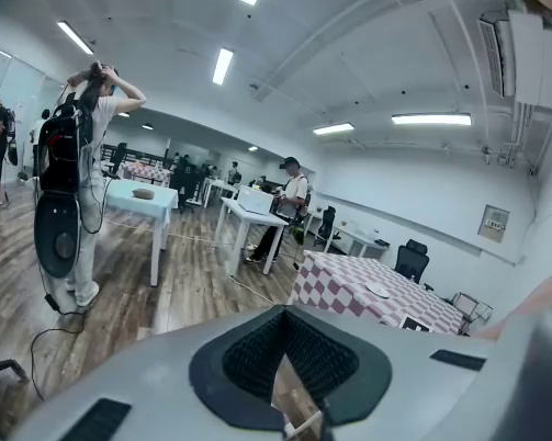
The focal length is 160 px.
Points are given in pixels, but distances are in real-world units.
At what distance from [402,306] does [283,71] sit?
13.123 ft

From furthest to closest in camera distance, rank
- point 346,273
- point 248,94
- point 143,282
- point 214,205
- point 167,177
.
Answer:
point 214,205 → point 248,94 → point 167,177 → point 143,282 → point 346,273

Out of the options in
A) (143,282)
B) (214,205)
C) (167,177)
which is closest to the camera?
(143,282)

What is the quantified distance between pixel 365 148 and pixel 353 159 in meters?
0.460

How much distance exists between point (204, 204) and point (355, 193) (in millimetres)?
4098

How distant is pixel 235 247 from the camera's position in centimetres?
178.7

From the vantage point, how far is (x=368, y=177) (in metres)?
3.894

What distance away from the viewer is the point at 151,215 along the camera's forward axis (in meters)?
1.060

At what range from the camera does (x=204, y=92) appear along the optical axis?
340.5 cm

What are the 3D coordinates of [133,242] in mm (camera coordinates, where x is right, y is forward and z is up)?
(-1751, 1683, -261)

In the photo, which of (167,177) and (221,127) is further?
(221,127)

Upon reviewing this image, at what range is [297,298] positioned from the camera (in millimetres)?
1102

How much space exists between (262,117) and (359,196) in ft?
11.154

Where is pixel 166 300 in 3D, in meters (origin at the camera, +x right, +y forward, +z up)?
(-0.916, 1.161, -0.652)

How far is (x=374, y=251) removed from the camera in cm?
346.5

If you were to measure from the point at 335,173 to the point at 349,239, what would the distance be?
6.903 ft

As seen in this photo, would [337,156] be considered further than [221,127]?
Yes

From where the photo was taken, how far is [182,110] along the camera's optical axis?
335.3 centimetres

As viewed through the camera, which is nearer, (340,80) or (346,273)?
(346,273)

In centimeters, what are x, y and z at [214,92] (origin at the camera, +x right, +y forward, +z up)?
(-156.2, 350.2, 322.7)

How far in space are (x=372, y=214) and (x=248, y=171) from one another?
3.964 meters

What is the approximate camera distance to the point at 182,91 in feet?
10.428

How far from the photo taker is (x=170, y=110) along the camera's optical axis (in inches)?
127.27
